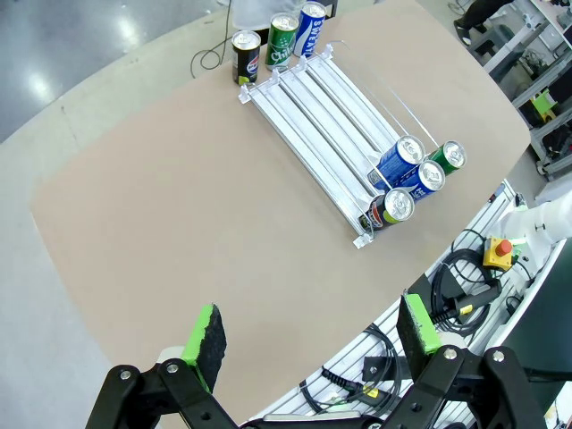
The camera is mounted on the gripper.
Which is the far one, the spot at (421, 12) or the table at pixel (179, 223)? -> spot at (421, 12)
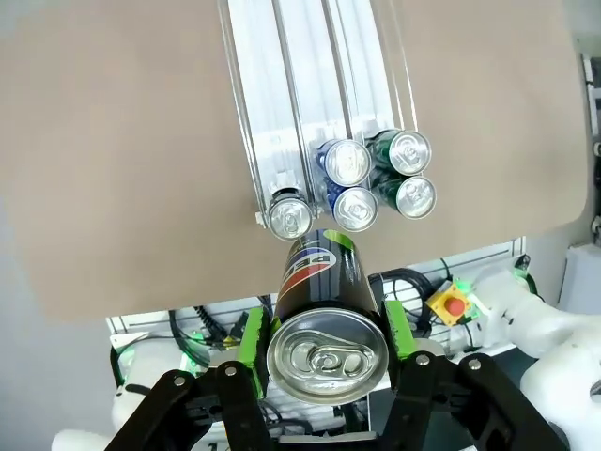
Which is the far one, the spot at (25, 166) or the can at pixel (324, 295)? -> spot at (25, 166)
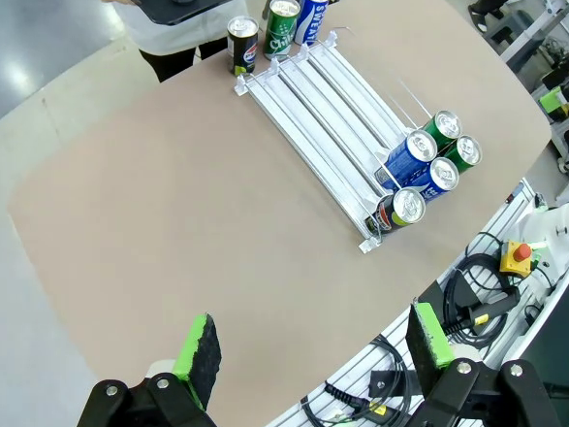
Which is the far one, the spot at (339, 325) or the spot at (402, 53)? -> spot at (402, 53)
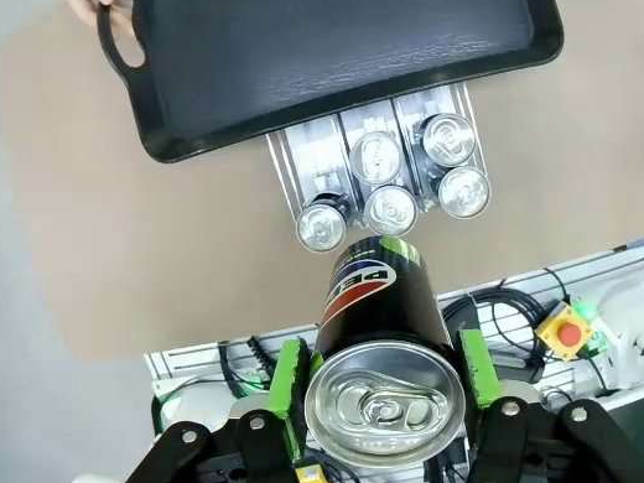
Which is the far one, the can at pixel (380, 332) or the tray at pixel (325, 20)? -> tray
